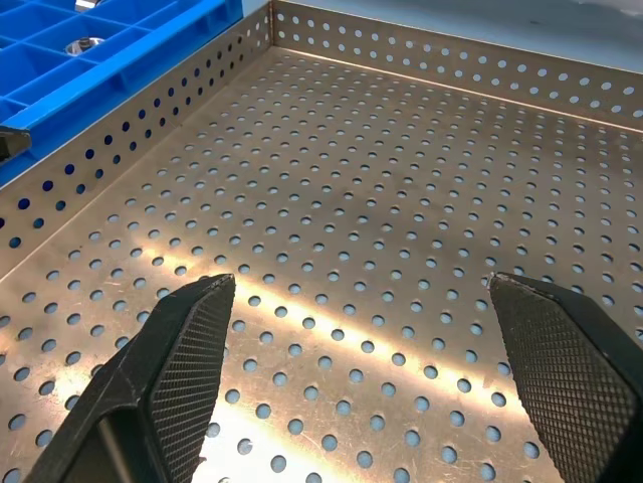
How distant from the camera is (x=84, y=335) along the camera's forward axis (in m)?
0.20

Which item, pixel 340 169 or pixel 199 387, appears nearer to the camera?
pixel 199 387

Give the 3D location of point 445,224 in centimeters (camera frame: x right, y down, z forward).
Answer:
(8.4, -1.0, 25.8)

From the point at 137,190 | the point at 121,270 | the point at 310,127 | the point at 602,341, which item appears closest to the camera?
the point at 602,341

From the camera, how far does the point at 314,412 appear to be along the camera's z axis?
0.18 m

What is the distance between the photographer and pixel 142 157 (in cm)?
28.8

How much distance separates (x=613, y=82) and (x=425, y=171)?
7.62 inches

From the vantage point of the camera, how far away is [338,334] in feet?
0.68

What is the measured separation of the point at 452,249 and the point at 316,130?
0.14m

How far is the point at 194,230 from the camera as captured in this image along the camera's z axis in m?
0.25

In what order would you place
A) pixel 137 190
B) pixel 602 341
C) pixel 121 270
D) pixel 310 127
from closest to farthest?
1. pixel 602 341
2. pixel 121 270
3. pixel 137 190
4. pixel 310 127

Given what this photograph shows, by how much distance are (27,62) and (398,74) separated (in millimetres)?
311

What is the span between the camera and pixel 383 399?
0.18 m

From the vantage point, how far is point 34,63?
318 mm

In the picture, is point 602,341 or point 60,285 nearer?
point 602,341

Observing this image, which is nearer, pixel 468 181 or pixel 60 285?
pixel 60 285

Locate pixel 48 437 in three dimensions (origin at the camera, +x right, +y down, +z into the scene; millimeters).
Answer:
(-116, 85, 171)

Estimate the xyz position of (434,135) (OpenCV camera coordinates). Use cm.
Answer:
(9.3, -8.2, 31.3)

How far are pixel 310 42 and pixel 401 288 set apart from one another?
283mm

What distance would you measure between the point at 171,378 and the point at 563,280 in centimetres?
24.0

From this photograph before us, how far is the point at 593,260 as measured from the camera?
9.60 inches

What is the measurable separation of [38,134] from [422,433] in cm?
24.9

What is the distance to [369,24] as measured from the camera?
1.217 ft
